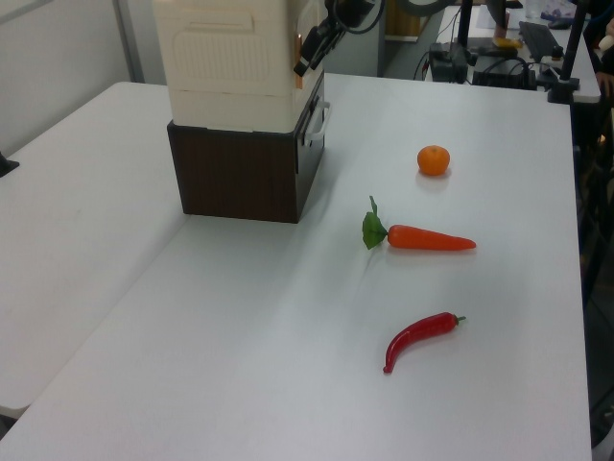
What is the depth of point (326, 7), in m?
0.995
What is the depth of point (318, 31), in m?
0.986
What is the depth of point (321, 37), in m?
0.985
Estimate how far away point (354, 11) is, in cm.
97.8
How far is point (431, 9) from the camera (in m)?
0.850
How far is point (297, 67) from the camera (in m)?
1.059
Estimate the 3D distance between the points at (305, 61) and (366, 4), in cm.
14.3
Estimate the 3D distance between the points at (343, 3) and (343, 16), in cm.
2.2
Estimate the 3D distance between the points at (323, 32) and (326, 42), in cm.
4.3
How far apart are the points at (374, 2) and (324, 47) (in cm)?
11.6
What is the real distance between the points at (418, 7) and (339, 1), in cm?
17.6
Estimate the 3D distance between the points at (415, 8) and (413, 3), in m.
0.009
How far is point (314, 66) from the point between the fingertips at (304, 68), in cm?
2.9
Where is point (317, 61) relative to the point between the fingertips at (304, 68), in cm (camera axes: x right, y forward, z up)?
2.4, 1.3, 1.6
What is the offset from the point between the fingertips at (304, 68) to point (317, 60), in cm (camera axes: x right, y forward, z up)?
2.4, 1.3, 1.8
